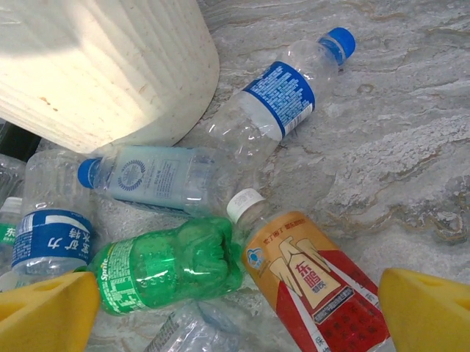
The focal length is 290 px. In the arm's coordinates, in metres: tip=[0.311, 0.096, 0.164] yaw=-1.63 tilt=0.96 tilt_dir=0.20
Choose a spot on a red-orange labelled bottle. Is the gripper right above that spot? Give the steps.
Red-orange labelled bottle: at (316, 286)
Going straight down, the gripper lands at: (291, 300)
Error right in the image: about 0.016 m
Error up in the image: about 0.007 m
Image right, in the arm's axes = (cos(yaw), sin(yaw)) = (cos(-1.63), sin(-1.63)) = (-0.059, -0.998)
Image up, in the arm's axes = (-sin(yaw), cos(yaw)) = (0.998, -0.059)
Move = error right * image right + error up * image up = 0.016 * (-0.059, -0.998) + 0.007 * (0.998, -0.059) = (0.006, -0.016) m
New position = tip + move = (0.311, 0.096) + (0.006, -0.016) = (0.317, 0.080) m
Length of the move = sqrt(0.006^2 + (-0.016)^2) = 0.017 m
Lined up (within 0.02 m)? 0.017 < 0.02, so yes
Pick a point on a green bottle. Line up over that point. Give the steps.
Green bottle: at (172, 268)
Going straight down, the gripper lands at: (291, 300)
Error right in the image: about -0.083 m
Error up in the image: about 0.025 m
Image right, in the arm's axes = (cos(yaw), sin(yaw)) = (cos(-1.63), sin(-1.63)) = (-0.059, -0.998)
Image up, in the arm's axes = (-sin(yaw), cos(yaw)) = (0.998, -0.059)
Move = error right * image right + error up * image up = -0.083 * (-0.059, -0.998) + 0.025 * (0.998, -0.059) = (0.030, 0.081) m
New position = tip + move = (0.311, 0.096) + (0.030, 0.081) = (0.341, 0.177) m
Length of the move = sqrt(0.030^2 + 0.081^2) = 0.086 m
Lined up before the move (within 0.02 m)? 0.086 >= 0.02, so no
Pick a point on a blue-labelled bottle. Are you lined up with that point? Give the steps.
Blue-labelled bottle: at (48, 231)
Going straight down, the gripper lands at: (291, 300)
Error right in the image: about -0.212 m
Error up in the image: about 0.064 m
Image right, in the arm's axes = (cos(yaw), sin(yaw)) = (cos(-1.63), sin(-1.63)) = (-0.059, -0.998)
Image up, in the arm's axes = (-sin(yaw), cos(yaw)) = (0.998, -0.059)
Move = error right * image right + error up * image up = -0.212 * (-0.059, -0.998) + 0.064 * (0.998, -0.059) = (0.076, 0.208) m
New position = tip + move = (0.311, 0.096) + (0.076, 0.208) = (0.387, 0.304) m
Length of the move = sqrt(0.076^2 + 0.208^2) = 0.221 m
Lined up (within 0.02 m)? 0.221 >= 0.02, so no
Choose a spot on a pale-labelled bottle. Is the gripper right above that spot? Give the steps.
Pale-labelled bottle: at (158, 180)
Going straight down, the gripper lands at: (291, 300)
Error right in the image: about -0.100 m
Error up in the image: about 0.095 m
Image right, in the arm's axes = (cos(yaw), sin(yaw)) = (cos(-1.63), sin(-1.63)) = (-0.059, -0.998)
Image up, in the arm's axes = (-sin(yaw), cos(yaw)) = (0.998, -0.059)
Move = error right * image right + error up * image up = -0.100 * (-0.059, -0.998) + 0.095 * (0.998, -0.059) = (0.101, 0.094) m
New position = tip + move = (0.311, 0.096) + (0.101, 0.094) = (0.412, 0.190) m
Length of the move = sqrt(0.101^2 + 0.094^2) = 0.138 m
Lined up (within 0.02 m)? 0.138 >= 0.02, so no
